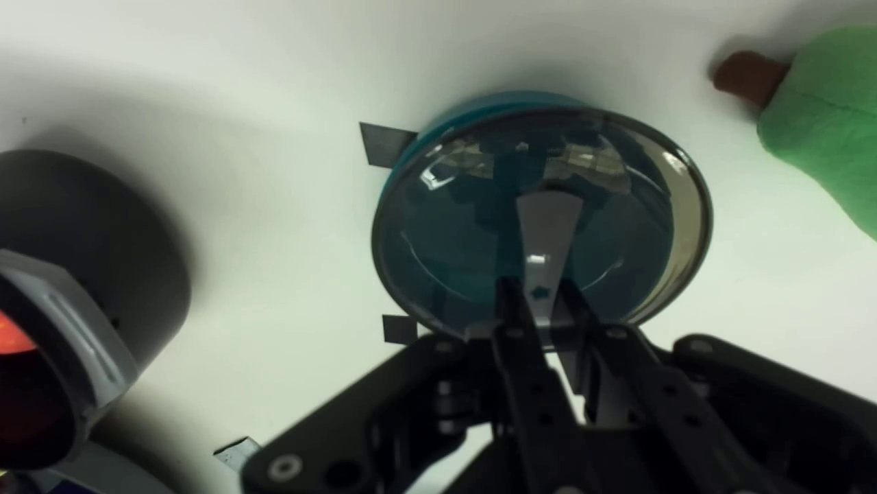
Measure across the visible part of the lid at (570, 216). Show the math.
Physical size ≈ 11.6 cm
Endpoints: (372, 231), (709, 207)
Size in the image = √((709 − 372)² + (231 − 207)²) = 338 px
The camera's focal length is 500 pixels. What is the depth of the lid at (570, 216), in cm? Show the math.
Distance = focal length × physical size ÷ size in the image = 500 × 11.6 ÷ 338 = 17.2 cm
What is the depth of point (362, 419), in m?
0.096
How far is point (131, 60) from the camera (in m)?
0.200
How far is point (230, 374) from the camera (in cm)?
30.0
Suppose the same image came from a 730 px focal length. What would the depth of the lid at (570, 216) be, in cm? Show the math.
Distance = focal length × physical size ÷ size in the image = 730 × 11.6 ÷ 338 = 25.1 cm
